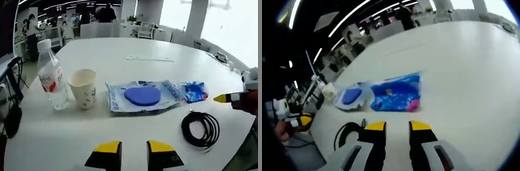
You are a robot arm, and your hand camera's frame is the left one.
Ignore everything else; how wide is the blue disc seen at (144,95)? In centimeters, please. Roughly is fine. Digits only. 10
